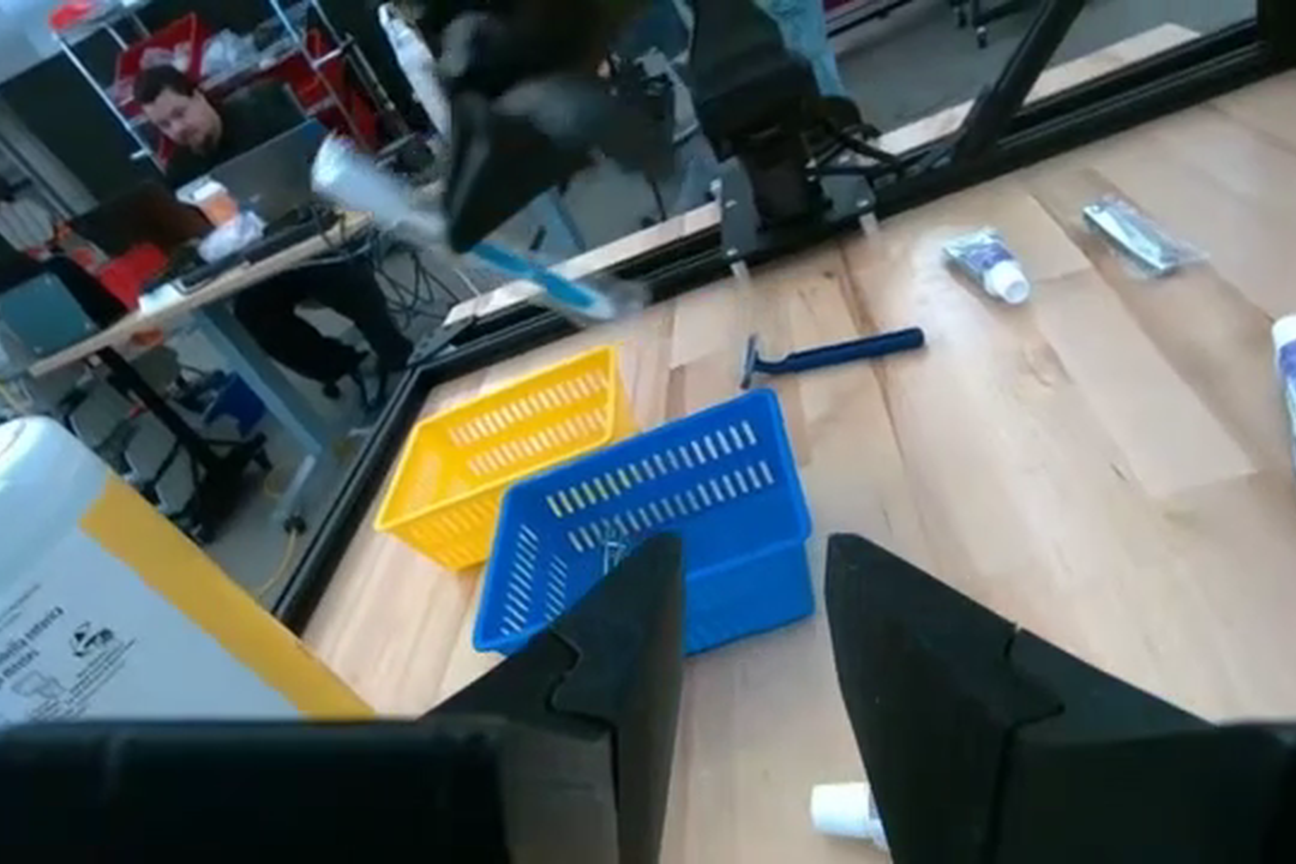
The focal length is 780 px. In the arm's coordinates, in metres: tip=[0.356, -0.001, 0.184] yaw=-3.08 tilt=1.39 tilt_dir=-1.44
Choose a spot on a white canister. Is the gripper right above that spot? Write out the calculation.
White canister: pixel (87, 620)
Where the gripper would land: below the picture
Offset right in the picture ≈ -0.237 m
Offset up in the picture ≈ 0.104 m
Picture right, in the arm's axes = (cos(yaw), sin(yaw)) = (cos(-3.08), sin(-3.08)) = (-0.998, -0.062)
Picture up, in the arm's axes = (-sin(yaw), cos(yaw)) = (0.062, -0.998)
Move = offset right × picture right + offset up × picture up = -0.237 × (-0.998, -0.062) + 0.104 × (0.062, -0.998) = (0.243, -0.089) m
Target = tip + move = (0.356, -0.001) + (0.243, -0.089) = (0.599, -0.090) m
Distance to move = √(0.243² + (-0.089)²) = 0.259 m
Lined up (within 0.02 m)? 0.259 ≥ 0.02, so no
